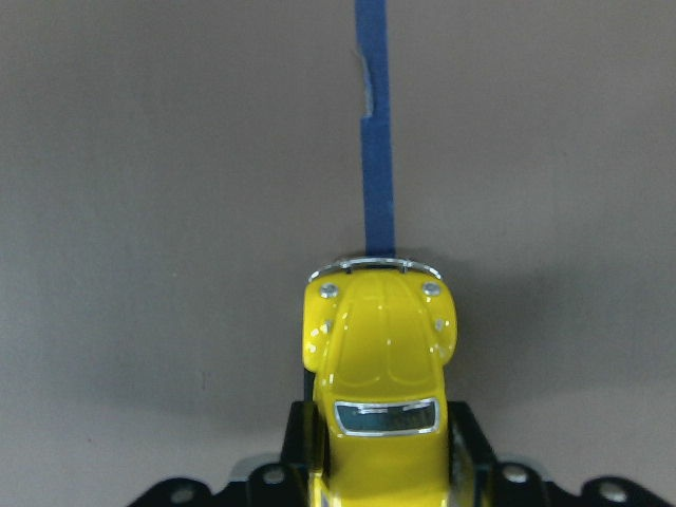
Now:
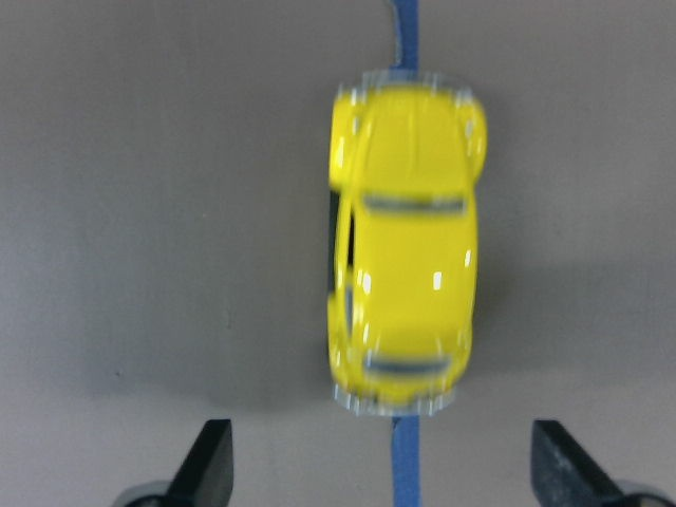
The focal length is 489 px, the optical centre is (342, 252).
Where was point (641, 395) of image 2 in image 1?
[632, 428]
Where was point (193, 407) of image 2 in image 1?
[161, 458]
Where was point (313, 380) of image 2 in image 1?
hidden
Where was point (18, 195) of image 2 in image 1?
out of view
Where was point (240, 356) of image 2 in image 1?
[209, 403]
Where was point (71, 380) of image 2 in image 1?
[30, 435]
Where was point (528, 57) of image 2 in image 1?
[502, 81]
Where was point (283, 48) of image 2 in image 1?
[243, 78]
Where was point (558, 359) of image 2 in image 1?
[544, 394]
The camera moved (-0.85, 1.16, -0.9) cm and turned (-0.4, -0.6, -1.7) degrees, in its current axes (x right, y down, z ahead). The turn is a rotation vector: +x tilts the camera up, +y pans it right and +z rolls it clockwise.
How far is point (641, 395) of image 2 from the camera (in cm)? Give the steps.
Match in image 1: (632, 428)
Lens distortion: small
With the camera's turn undone = (632, 428) rotated by (0.4, 0.6, 1.7) degrees = (633, 434)
Disparity in y = 434 - 395 = 39 px
Pixels from centre = 434 - 252 = 182 px
Depth = (focal length * move down - pixels from centre * move ahead) / disparity = (489 * 1.16 - 182 * (-0.9)) / 39 = (567.24 - (-163.8)) / 39 = 731.04 / 39 = 18.7 cm
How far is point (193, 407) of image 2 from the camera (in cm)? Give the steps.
Match in image 1: (161, 458)
Lens distortion: small
With the camera's turn undone = (161, 458) rotated by (0.4, 0.6, 1.7) degrees = (161, 448)
Disparity in y = 448 - 407 = 41 px
Pixels from centre = 448 - 252 = 196 px
Depth = (focal length * move down - pixels from centre * move ahead) / disparity = (489 * 1.16 - 196 * (-0.9)) / 41 = (567.24 - (-176.4)) / 41 = 743.64 / 41 = 18.1 cm
